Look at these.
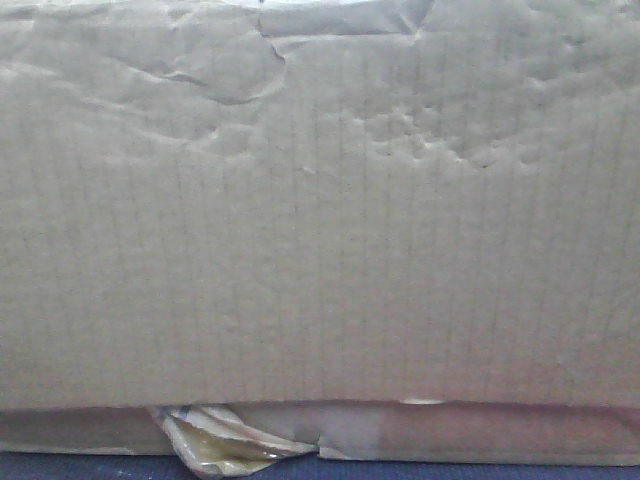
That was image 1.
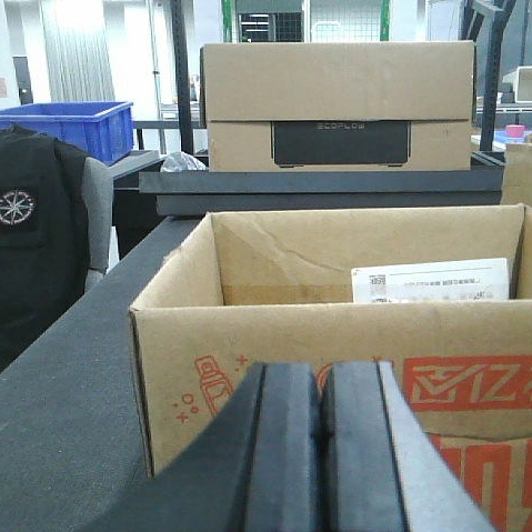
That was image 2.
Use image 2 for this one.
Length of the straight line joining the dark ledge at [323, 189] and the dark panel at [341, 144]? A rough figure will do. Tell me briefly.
Best guess: 9 centimeters.
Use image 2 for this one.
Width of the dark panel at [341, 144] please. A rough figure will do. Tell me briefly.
I'd put it at 7 centimeters.
